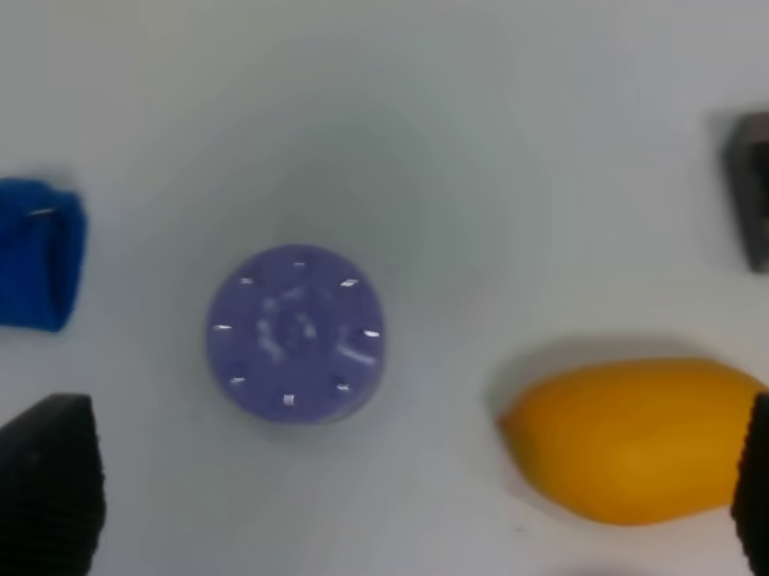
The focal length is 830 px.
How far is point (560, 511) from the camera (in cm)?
36.1
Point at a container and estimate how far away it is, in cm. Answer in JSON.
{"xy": [297, 331], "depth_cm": 34.3}
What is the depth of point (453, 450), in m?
0.373
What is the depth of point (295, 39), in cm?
45.0
